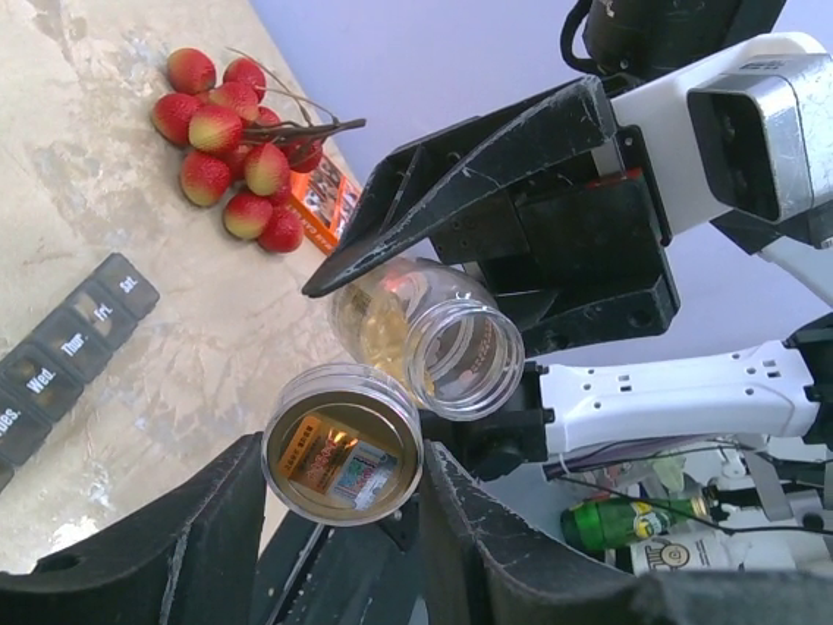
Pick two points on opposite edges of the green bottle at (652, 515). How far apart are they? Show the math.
Physical span ≈ 19.0 cm
Edges: (563, 532), (706, 505)
Span in the image = sqrt((706 - 563)^2 + (532 - 505)^2) = 146 px
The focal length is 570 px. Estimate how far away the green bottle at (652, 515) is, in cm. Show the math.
Distance = focal length * physical span / span in the image = 570 * 19.0 / 146 = 74.2 cm
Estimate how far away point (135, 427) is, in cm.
34.8
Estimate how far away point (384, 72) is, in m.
0.676
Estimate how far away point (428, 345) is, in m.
0.166
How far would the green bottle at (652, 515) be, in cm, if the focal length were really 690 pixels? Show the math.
Distance = focal length * physical span / span in the image = 690 * 19.0 / 146 = 89.8 cm
